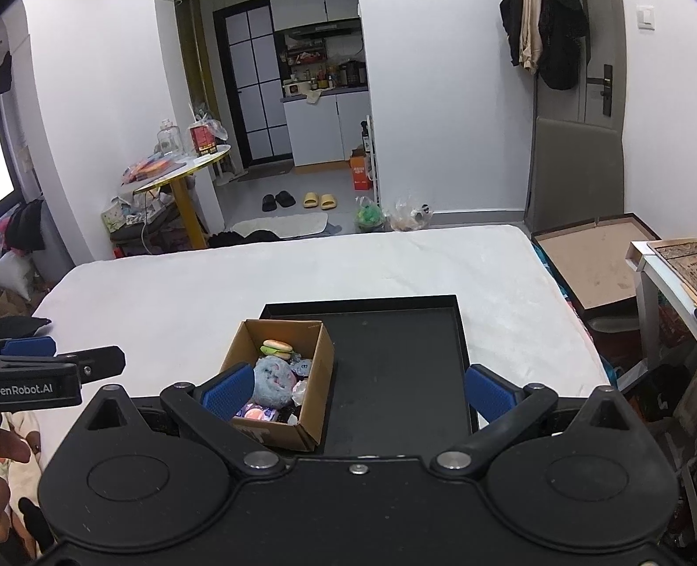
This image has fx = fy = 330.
camera depth of the surface at (181, 271) = 1.0 meters
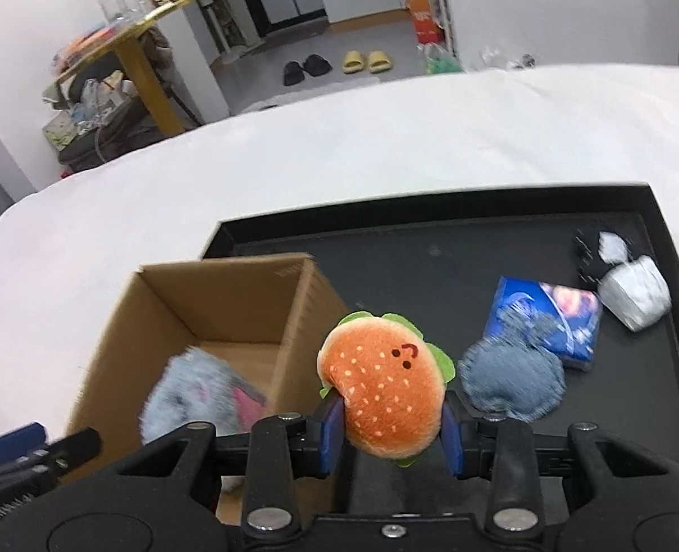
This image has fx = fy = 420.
camera depth of the surface at (143, 249) = 0.5 meters
